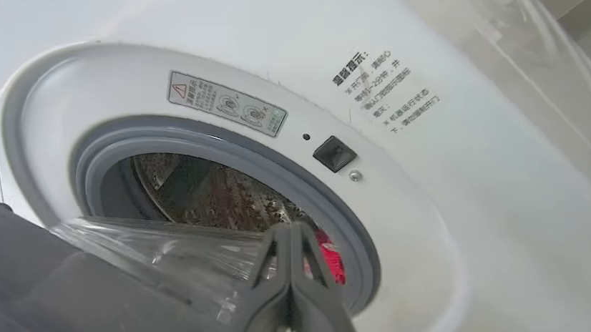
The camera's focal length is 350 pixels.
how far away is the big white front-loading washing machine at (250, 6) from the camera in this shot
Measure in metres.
0.174 m
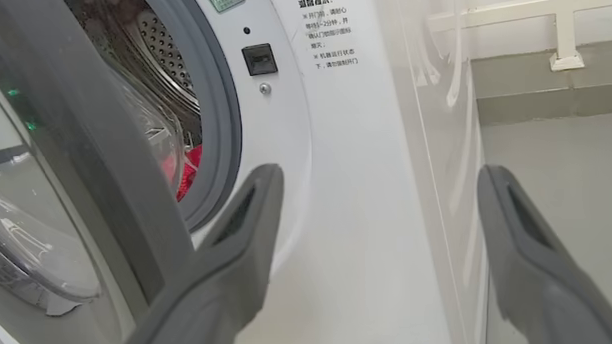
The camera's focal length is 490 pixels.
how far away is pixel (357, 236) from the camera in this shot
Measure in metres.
0.395 m
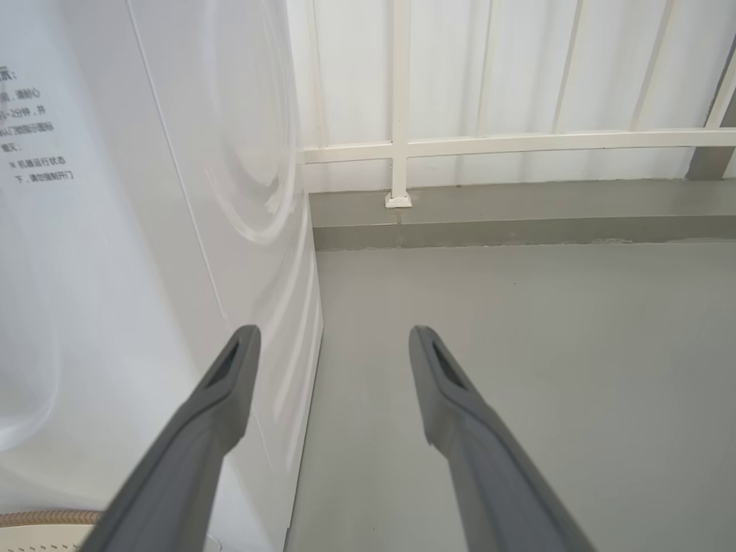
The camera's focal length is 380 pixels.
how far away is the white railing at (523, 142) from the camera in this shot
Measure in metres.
1.124 m
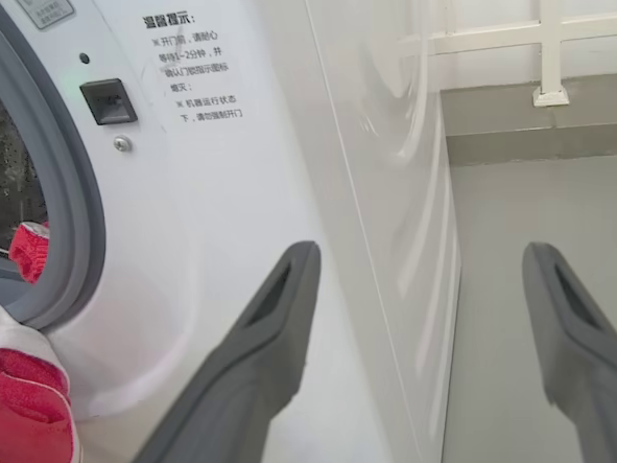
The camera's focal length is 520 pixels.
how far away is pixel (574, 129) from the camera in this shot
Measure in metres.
0.979 m
